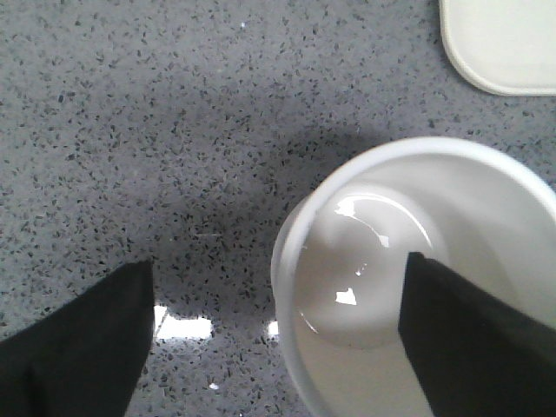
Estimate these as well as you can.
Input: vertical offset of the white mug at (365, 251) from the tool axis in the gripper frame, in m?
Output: down: 0.029 m
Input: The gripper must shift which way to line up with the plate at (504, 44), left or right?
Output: right
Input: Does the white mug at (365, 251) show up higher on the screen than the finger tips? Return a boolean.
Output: true
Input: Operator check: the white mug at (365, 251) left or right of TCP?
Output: right
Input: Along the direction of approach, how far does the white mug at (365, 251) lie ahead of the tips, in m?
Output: 0.086 m
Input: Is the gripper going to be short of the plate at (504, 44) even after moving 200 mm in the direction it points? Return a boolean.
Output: false
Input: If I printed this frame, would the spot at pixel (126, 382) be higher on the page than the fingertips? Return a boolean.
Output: false
